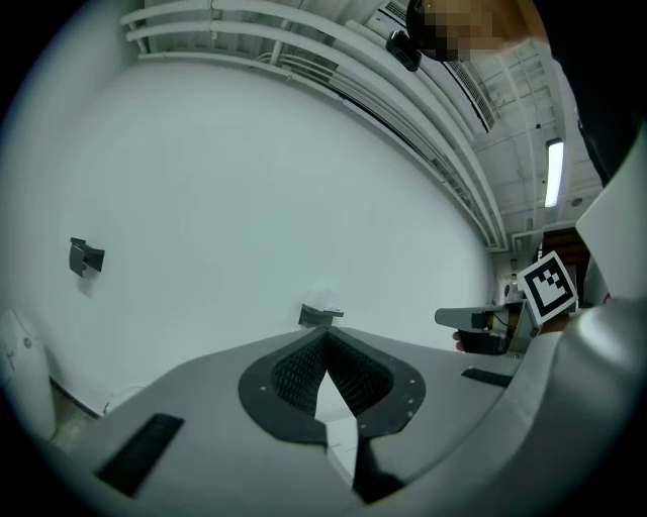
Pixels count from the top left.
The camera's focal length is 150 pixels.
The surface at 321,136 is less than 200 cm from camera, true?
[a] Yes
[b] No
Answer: [a]
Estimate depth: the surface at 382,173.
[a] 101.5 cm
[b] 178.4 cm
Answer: [a]
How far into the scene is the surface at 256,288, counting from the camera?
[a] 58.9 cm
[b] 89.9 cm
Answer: [a]
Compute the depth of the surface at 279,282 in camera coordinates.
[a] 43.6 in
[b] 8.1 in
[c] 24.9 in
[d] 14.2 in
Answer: [c]
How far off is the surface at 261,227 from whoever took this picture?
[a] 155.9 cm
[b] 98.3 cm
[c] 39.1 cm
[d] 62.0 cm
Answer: [d]
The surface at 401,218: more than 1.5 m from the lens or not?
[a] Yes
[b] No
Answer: [b]
